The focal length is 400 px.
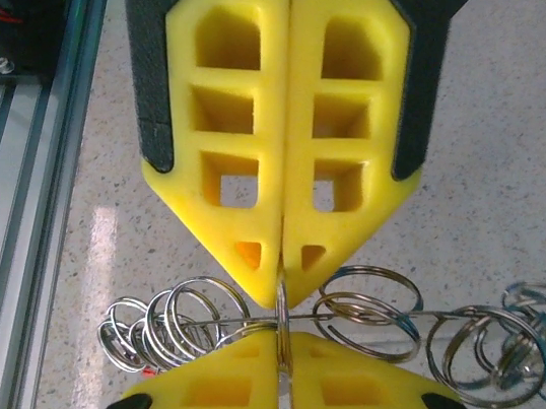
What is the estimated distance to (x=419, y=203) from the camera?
317 mm

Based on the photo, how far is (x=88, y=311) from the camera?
26.8 cm

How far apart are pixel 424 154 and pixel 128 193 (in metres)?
0.274

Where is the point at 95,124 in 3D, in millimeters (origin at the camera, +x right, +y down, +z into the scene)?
(-148, -67, 332)

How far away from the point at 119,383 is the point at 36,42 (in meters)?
0.300

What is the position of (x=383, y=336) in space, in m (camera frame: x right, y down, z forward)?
(0.076, 0.091, 0.273)

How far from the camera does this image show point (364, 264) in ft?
0.961

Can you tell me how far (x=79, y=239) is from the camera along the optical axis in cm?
28.9

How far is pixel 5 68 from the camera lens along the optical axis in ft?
1.099

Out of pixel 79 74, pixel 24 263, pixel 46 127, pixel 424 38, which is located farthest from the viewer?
pixel 79 74

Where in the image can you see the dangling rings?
(485, 347)

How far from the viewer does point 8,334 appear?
10.17 inches

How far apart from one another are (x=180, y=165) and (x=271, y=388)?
41mm

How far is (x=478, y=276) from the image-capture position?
293 mm

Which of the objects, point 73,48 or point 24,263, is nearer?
point 24,263

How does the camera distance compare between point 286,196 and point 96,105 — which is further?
point 96,105

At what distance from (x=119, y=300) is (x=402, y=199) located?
23.8 cm

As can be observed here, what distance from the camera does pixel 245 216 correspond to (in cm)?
7.3
